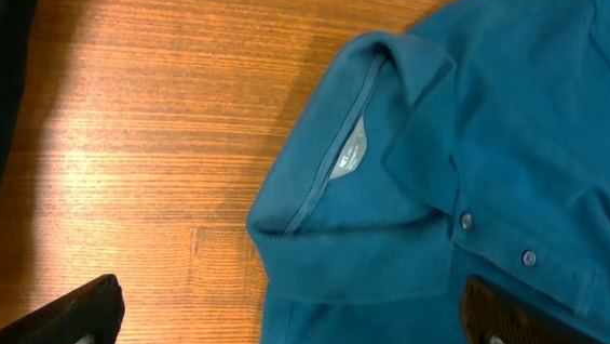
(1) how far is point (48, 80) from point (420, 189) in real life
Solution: 24.9 centimetres
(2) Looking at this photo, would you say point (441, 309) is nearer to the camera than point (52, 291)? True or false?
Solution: False.
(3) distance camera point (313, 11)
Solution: The depth is 23.9 centimetres.
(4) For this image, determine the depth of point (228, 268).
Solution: Its depth is about 22.6 centimetres.
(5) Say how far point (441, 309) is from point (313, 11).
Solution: Straight line: 22.4 centimetres.
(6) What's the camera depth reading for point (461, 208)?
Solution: Close to 25.0 centimetres.
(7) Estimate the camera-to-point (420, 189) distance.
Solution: The camera is 24.2 centimetres from point (420, 189).
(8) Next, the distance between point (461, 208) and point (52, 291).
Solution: Around 27.1 centimetres, point to point.
